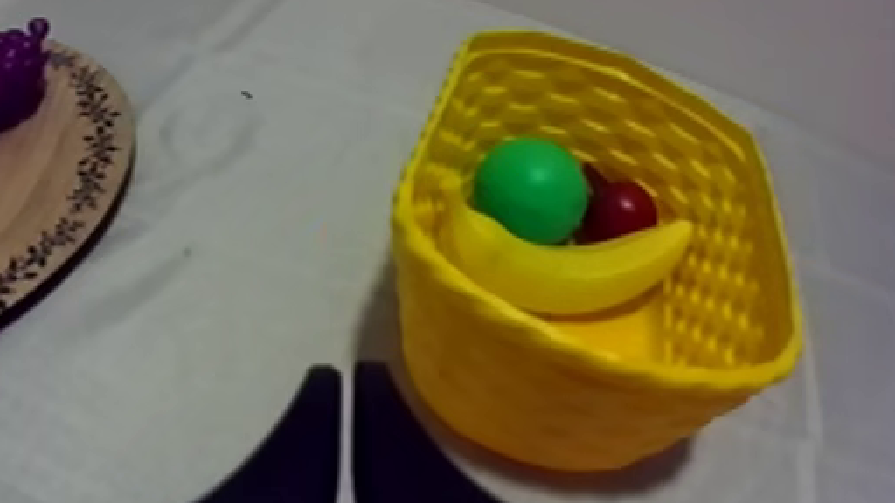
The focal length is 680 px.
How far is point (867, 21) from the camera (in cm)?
52.1
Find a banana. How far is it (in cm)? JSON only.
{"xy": [565, 280], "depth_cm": 34.4}
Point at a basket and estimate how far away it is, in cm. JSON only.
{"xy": [577, 392], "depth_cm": 22.9}
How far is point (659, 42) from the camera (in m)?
0.61
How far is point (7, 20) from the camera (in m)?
0.49
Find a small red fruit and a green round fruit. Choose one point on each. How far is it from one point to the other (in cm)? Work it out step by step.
Small red fruit: pixel (621, 208), depth: about 37.8 cm
Green round fruit: pixel (528, 184), depth: about 35.3 cm
Gap in the image plane: about 6.3 cm
Depth gap = 37.8 - 35.3 = 2.5 cm
Distance = sqrt(gap in the image plane^2 + depth gap^2) = sqrt(6.3^2 + 2.5^2) = 6.8 cm
